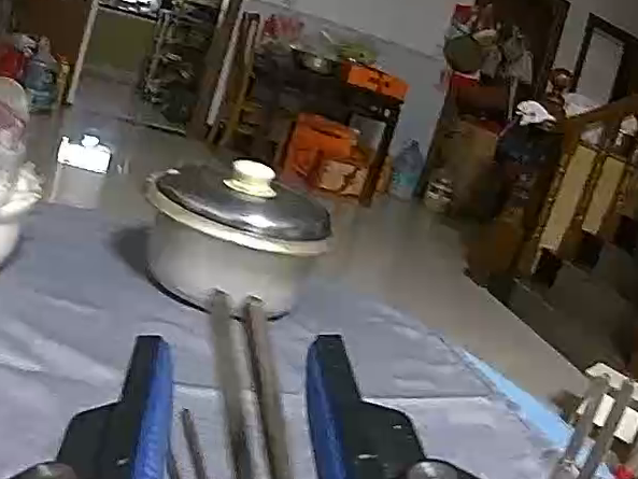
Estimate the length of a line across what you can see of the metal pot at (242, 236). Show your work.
True size ≈ 18.2 cm
Edge pixels: (152, 223), (328, 248)
Size in pixels = √((328 - 152)² + (248 - 223)²) = 178 px
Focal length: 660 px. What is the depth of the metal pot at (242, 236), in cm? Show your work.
Distance = focal length · true size / size in pixels = 660 · 18.2 / 178 = 67.5 cm
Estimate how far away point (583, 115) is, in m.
3.086
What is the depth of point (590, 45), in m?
5.376
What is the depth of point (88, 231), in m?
0.791
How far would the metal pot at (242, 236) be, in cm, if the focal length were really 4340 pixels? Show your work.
Distance = focal length · true size / size in pixels = 4340 · 18.2 / 178 = 443.8 cm
